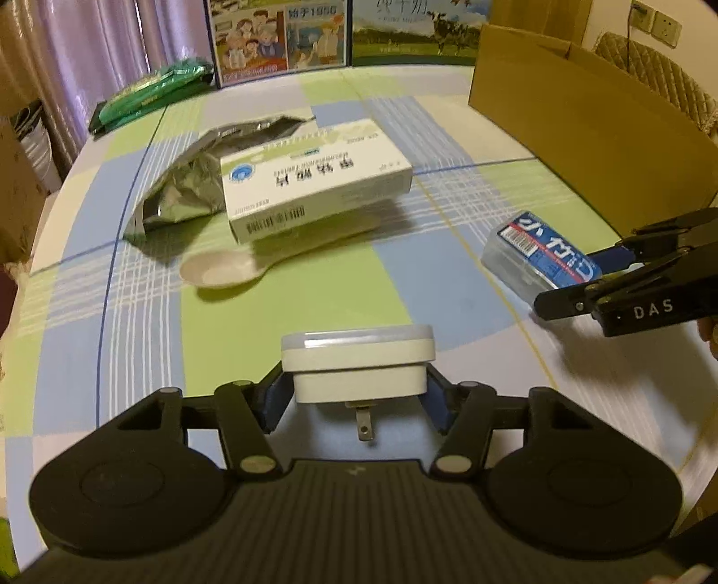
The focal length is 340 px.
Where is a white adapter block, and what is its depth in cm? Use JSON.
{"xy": [365, 364], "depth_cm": 12.2}
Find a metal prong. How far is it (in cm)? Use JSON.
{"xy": [365, 431], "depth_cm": 14.5}
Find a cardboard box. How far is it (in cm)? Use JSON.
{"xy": [622, 147], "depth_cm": 23.4}
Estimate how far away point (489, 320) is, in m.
0.224
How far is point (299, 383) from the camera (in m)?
0.126
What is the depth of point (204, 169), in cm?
22.9
